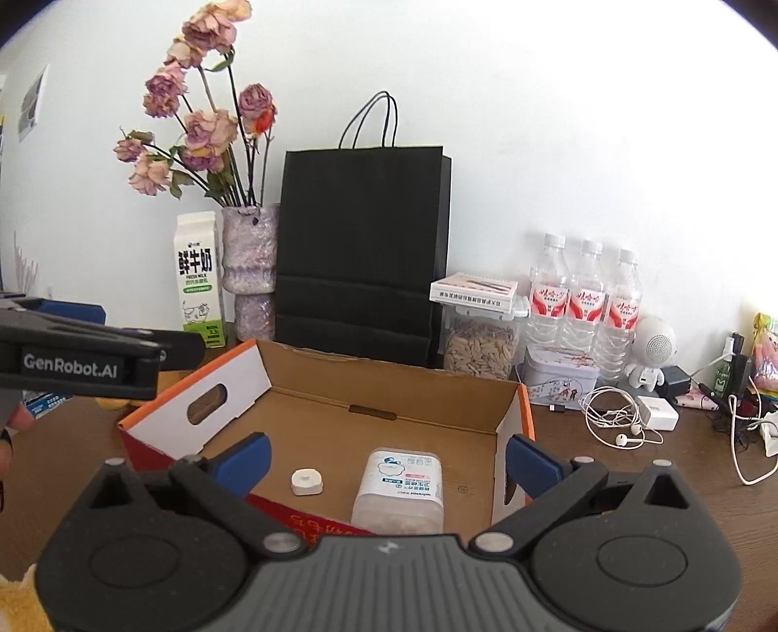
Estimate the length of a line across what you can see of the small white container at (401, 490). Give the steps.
Real size ≈ 6.1 cm
Opposite edges: (359, 488), (442, 497)
Size in pixels = √((442 − 359)² + (497 − 488)²) = 83 px
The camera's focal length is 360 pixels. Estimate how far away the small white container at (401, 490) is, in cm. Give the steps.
Distance = focal length × real size / size in pixels = 360 × 6.1 / 83 = 26.5 cm
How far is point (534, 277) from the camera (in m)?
0.513
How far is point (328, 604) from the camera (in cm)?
4.1
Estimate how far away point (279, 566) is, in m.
0.048
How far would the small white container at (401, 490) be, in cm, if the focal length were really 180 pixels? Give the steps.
Distance = focal length × real size / size in pixels = 180 × 6.1 / 83 = 13.2 cm
